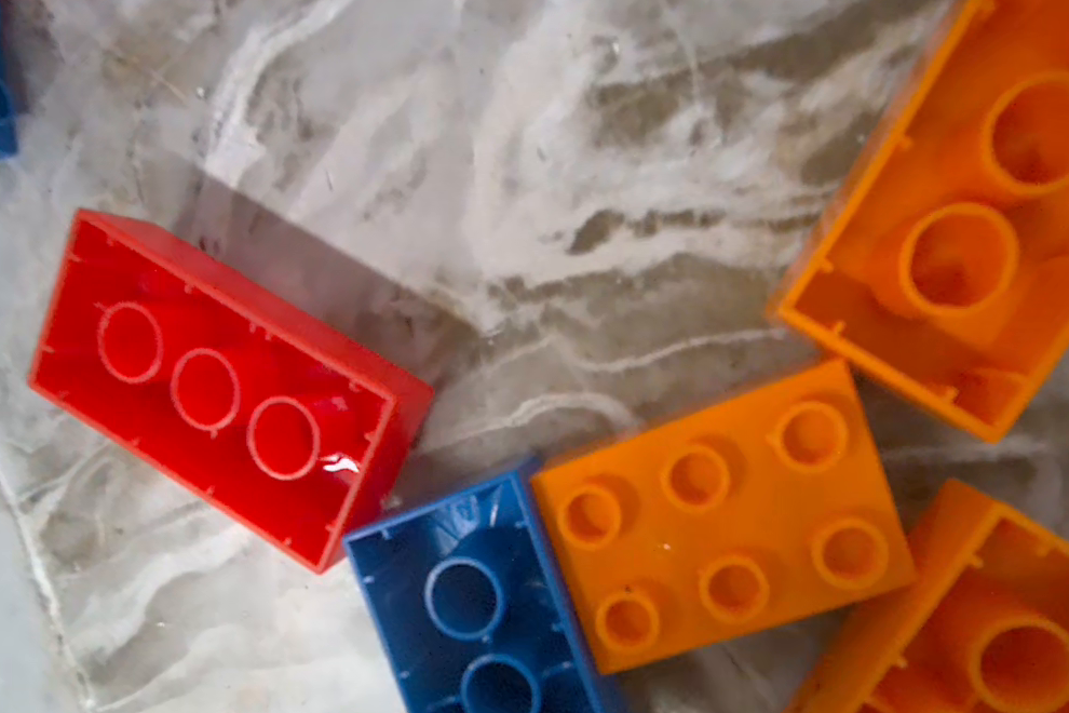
Hit the orange brick at (722, 523) from its left side, as seen in the image: would it move toward the picture's middle? Answer: No
Measuring sideways from the orange brick at (722, 523), which edge of the frame, right or left, could a ruler reach in the shortest distance? Answer: Right
